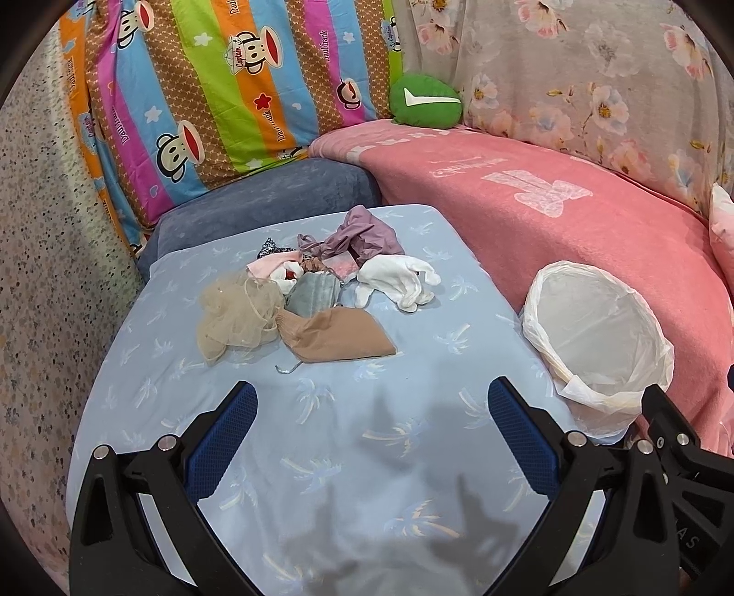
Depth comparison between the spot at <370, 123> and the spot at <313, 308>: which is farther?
The spot at <370, 123>.
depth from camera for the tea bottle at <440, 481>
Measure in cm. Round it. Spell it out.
Not in view.
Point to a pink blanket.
<574, 229>
